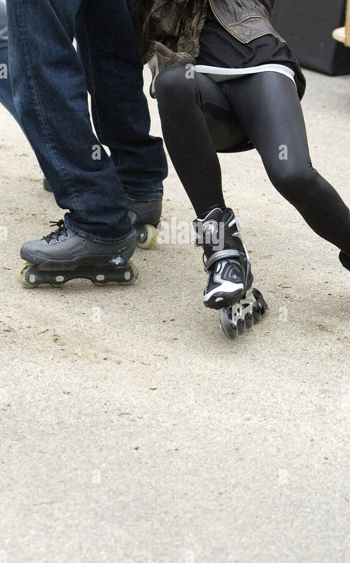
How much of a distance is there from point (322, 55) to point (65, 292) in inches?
122

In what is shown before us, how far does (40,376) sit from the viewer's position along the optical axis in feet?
7.81

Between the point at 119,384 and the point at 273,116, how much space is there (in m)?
0.80

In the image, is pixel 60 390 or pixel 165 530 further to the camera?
pixel 60 390

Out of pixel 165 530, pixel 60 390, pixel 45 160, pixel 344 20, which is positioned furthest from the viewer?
pixel 344 20

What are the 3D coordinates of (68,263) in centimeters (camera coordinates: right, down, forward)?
(-30, -5, 282)

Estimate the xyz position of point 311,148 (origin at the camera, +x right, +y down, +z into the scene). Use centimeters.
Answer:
(60, -58, 429)

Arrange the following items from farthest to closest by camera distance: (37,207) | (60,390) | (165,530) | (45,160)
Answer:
(37,207) → (45,160) → (60,390) → (165,530)

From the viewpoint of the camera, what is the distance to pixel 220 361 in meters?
2.49

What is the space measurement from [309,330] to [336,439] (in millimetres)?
560

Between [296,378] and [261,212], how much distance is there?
48.4 inches

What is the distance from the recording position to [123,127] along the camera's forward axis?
3.00 m

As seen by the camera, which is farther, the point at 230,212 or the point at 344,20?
the point at 344,20

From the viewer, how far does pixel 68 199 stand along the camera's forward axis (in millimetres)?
2781

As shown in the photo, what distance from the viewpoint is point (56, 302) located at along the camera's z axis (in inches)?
110

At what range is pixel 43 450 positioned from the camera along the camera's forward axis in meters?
2.09

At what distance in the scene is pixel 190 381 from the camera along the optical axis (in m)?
2.38

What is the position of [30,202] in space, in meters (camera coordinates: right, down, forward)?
(-0.52, -0.28, 3.53)

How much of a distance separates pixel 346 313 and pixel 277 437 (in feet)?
2.35

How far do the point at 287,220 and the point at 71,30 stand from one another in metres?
1.16

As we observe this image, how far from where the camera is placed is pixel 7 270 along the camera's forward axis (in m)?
2.98

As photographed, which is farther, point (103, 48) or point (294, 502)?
point (103, 48)

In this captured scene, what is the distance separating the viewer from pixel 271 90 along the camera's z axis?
8.44 feet
